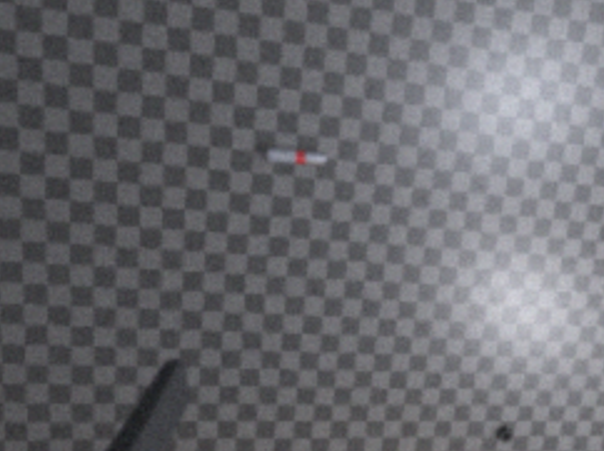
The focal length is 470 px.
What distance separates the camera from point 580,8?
0.37 meters

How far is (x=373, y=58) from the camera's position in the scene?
369 mm

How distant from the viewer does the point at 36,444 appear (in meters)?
0.40

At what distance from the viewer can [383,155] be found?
38.0 cm

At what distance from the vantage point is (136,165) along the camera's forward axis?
1.216 ft

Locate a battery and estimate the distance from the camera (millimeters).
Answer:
(295, 158), 366 millimeters

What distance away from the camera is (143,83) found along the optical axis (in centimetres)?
36.3

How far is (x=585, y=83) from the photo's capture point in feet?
1.25

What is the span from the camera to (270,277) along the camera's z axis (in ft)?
1.28
